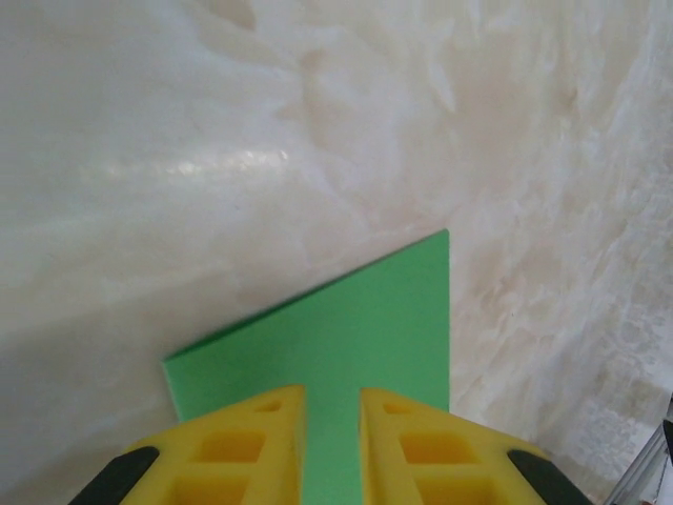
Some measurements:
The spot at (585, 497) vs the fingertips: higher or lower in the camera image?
lower

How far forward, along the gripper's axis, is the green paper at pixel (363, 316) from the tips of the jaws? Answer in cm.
about 3.4 centimeters

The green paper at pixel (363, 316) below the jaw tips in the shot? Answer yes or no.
no

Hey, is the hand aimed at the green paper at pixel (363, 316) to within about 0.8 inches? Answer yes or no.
yes

